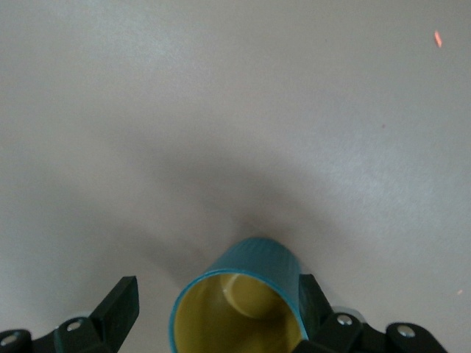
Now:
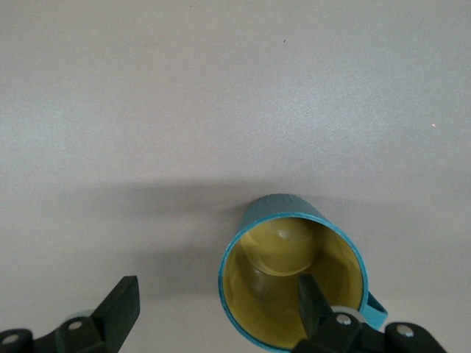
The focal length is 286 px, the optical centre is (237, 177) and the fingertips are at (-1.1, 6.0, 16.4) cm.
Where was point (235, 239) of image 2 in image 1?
[217, 272]
